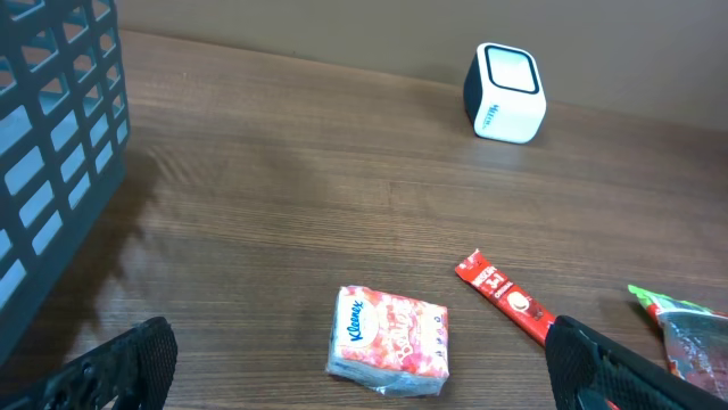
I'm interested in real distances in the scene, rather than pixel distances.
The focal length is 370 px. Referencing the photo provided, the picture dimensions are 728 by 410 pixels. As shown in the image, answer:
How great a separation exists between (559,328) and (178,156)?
35.2 cm

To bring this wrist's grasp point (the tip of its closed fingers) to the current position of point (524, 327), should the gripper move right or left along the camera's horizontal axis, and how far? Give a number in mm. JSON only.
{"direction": "right", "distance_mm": 122}

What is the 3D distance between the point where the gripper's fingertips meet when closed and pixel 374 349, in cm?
13.4

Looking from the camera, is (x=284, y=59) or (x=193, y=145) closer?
(x=193, y=145)

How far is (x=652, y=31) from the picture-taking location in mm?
564

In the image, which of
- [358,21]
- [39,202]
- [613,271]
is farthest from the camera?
[358,21]

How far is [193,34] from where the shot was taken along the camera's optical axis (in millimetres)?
547

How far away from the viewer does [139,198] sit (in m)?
0.302

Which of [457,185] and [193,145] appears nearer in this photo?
[193,145]

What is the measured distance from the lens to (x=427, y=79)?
0.606 metres

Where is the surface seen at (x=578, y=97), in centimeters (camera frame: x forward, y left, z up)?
(64.0, -37.3, 18.9)

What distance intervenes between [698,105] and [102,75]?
88.1 cm

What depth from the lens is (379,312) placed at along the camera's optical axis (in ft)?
0.775

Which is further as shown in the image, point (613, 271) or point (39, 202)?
point (613, 271)

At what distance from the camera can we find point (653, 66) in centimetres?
60.4

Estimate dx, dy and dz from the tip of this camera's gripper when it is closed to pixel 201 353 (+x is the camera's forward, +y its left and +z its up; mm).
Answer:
(128, 98, -56)

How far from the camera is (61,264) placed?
238mm

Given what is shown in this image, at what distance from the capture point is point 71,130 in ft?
0.701

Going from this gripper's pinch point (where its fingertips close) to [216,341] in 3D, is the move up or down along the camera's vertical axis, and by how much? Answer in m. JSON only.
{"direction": "down", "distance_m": 0.051}

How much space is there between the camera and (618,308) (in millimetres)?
319

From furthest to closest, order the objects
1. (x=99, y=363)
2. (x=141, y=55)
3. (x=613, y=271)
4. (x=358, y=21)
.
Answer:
(x=358, y=21), (x=141, y=55), (x=613, y=271), (x=99, y=363)

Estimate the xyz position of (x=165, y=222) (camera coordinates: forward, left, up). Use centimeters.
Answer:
(29.0, 15.8, -1.3)

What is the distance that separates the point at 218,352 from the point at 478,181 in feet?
1.029

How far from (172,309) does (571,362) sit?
236 millimetres

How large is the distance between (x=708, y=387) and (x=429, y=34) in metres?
0.513

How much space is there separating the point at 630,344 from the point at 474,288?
0.130 m

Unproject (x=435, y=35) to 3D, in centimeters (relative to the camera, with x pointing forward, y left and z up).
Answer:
(56.0, -10.7, 25.9)
